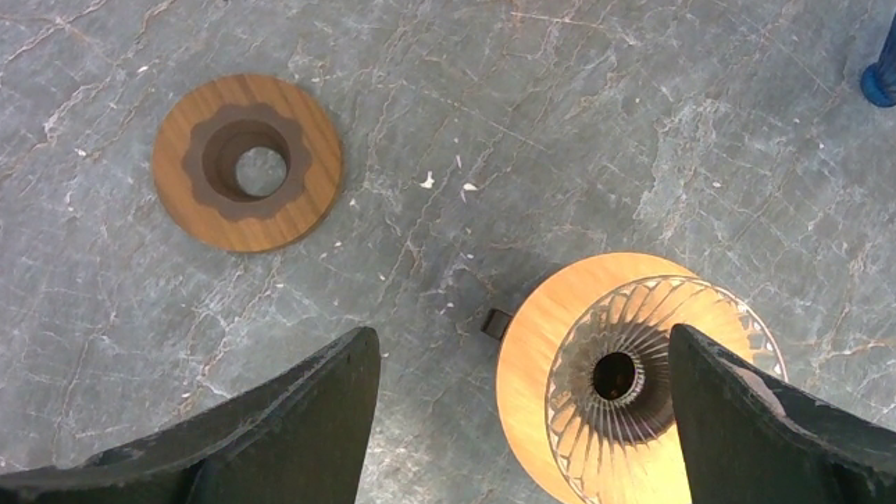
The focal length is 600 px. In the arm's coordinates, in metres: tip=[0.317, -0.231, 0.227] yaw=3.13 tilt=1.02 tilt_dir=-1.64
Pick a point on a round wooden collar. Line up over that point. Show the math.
Round wooden collar: at (247, 111)
Going straight down, the gripper lands at: (497, 344)
Error right in the picture ≈ -0.134 m
Error up in the picture ≈ 0.127 m
Picture right, in the arm's axes = (cos(yaw), sin(yaw)) = (cos(3.13), sin(3.13)) = (-1.000, 0.012)
Picture up, in the arm's axes = (-sin(yaw), cos(yaw)) = (-0.012, -1.000)
Move = error right × picture right + error up × picture up = -0.134 × (-1.000, 0.012) + 0.127 × (-0.012, -1.000) = (0.132, -0.129) m
Target = tip + move = (0.317, -0.231) + (0.132, -0.129) = (0.449, -0.360) m
Distance to move = √(0.132² + (-0.129)²) = 0.185 m
Lined up before the move (within 0.02 m)? 0.185 ≥ 0.02, so no
